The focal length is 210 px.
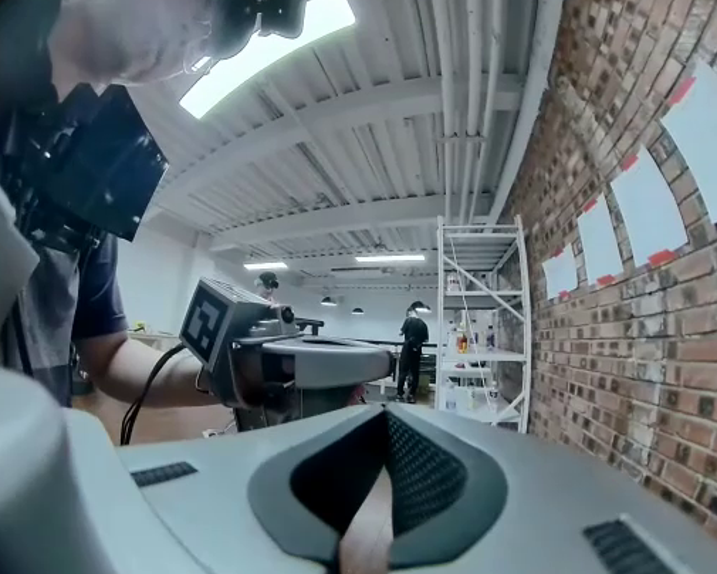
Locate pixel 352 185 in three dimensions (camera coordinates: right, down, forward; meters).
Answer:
(-0.096, -1.331, 2.657)

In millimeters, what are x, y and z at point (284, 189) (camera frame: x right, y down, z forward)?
(-1061, -1363, 2833)

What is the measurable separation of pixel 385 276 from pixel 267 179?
2.621m

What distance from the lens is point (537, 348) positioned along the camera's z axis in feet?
3.167

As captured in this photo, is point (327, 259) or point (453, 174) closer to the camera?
point (453, 174)

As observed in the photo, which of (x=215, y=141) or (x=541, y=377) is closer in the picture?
(x=541, y=377)

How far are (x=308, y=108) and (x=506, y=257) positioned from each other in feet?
7.070

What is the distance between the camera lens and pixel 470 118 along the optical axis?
43.41 inches

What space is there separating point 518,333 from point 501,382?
2.055 ft

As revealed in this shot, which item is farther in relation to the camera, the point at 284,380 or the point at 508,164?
the point at 508,164

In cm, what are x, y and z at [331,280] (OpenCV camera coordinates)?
(-58.6, -13.9, 461.4)

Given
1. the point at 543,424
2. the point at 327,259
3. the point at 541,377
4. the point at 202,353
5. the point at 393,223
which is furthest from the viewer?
the point at 327,259

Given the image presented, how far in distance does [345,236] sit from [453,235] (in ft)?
8.329

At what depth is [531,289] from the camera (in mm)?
1102

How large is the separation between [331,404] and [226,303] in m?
0.131

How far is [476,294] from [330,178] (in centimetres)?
226.5

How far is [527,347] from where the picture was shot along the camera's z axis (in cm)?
102.4

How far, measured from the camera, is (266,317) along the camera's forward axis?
8.02 inches

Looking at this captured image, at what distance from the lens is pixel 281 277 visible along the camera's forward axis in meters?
5.127

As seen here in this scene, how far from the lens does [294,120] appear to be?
1.552 m

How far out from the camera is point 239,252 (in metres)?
4.821

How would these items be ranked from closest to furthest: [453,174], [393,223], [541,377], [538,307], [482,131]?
[541,377] → [538,307] → [482,131] → [453,174] → [393,223]

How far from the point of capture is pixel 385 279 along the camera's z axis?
13.592ft
